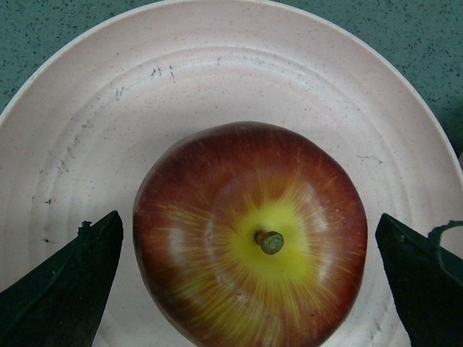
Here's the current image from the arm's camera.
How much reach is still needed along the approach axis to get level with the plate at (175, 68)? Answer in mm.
85 millimetres
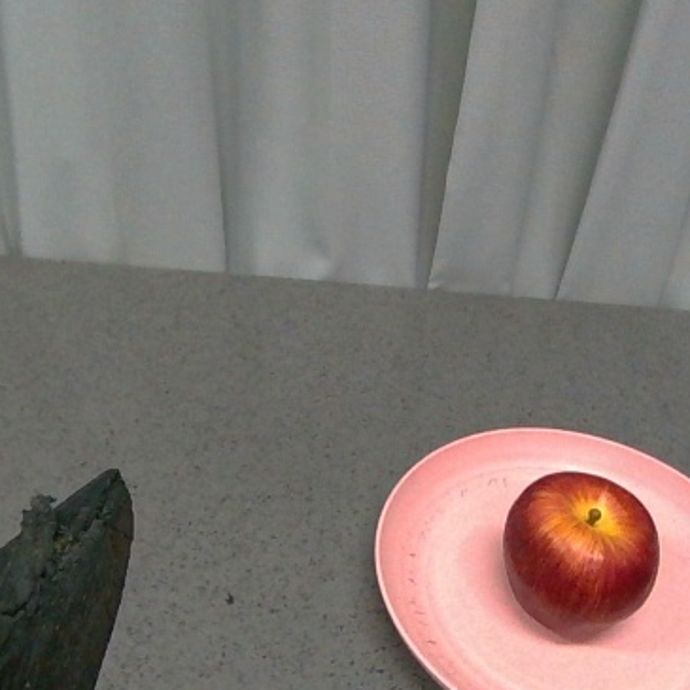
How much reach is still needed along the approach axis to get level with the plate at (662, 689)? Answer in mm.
168 millimetres
